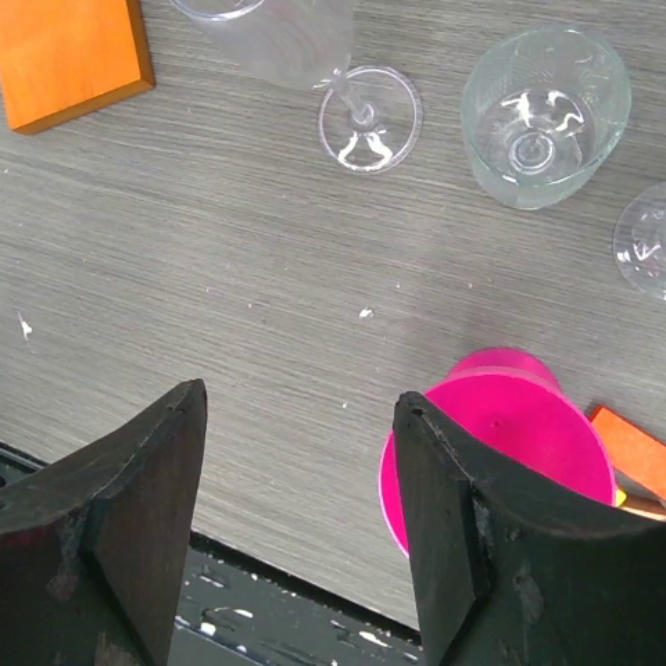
distance gripper fingertips→the stem seen at (340, 83)?
a: 11.8 inches
b: 16.7 inches
Answer: a
Is my end effector aligned on the pink bowl seen at (498, 394) inside 2 inches?
a: No
b: Yes
Answer: a
Along the tool's pointing axis, how far past the tip is the pink bowl seen at (498, 394)?
a: 0.5 inches
b: 1.5 inches
c: 0.9 inches
Answer: b
